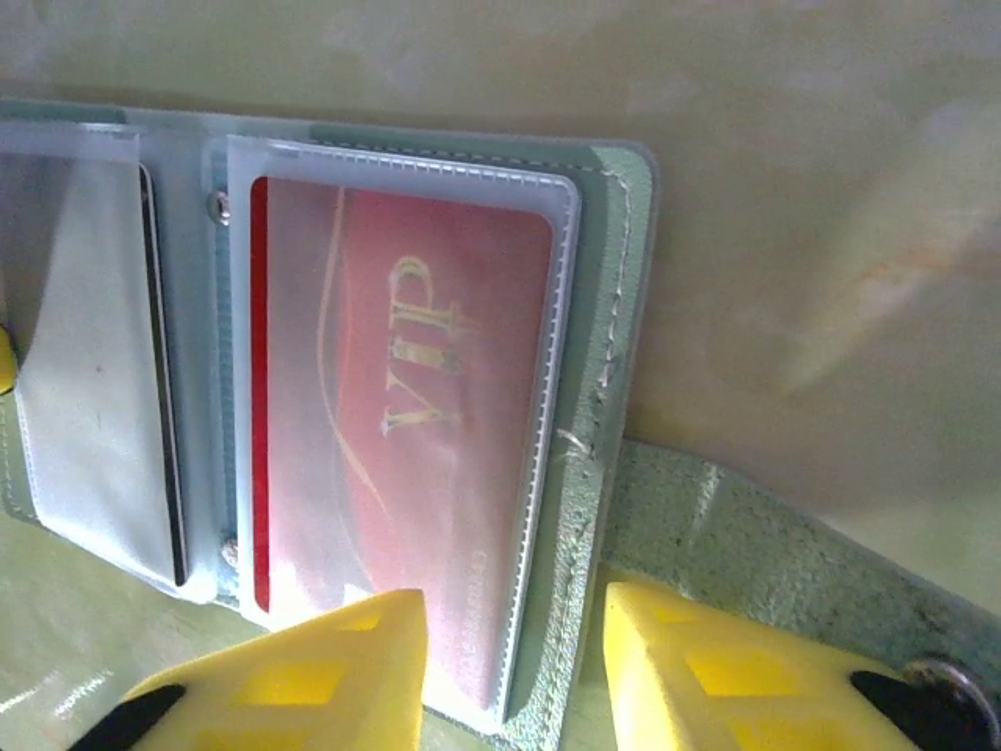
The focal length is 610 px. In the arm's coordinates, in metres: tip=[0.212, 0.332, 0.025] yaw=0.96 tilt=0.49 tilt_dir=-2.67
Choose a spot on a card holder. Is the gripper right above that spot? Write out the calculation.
Card holder: at (401, 309)
Spot straight below the gripper: (527, 600)
Offset right in the picture ~ -0.020 m
Offset up in the picture ~ 0.046 m
Picture right, in the arm's axes = (cos(yaw), sin(yaw)) = (cos(0.96), sin(0.96)) = (0.574, 0.819)
Picture up, in the arm's axes = (-sin(yaw), cos(yaw)) = (-0.819, 0.574)
Move = offset right * picture right + offset up * picture up = -0.020 * (0.574, 0.819) + 0.046 * (-0.819, 0.574) = (-0.049, 0.010) m
New position = tip + move = (0.212, 0.332) + (-0.049, 0.010) = (0.163, 0.342) m
Distance to move = sqrt((-0.049)**2 + 0.010**2) = 0.050 m
Lined up (within 0.02 m)? 0.050 >= 0.02, so no
